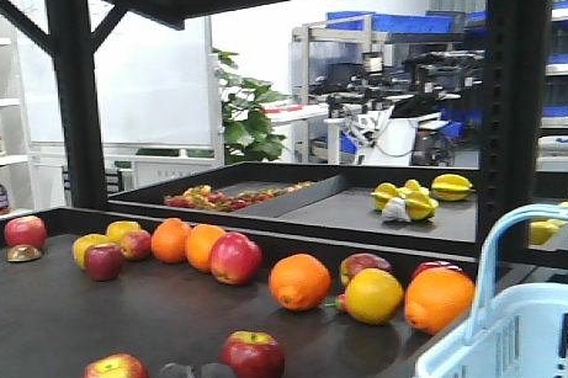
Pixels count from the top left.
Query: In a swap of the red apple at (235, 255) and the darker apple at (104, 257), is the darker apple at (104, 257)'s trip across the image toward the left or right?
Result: right
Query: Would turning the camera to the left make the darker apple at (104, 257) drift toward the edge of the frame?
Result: no
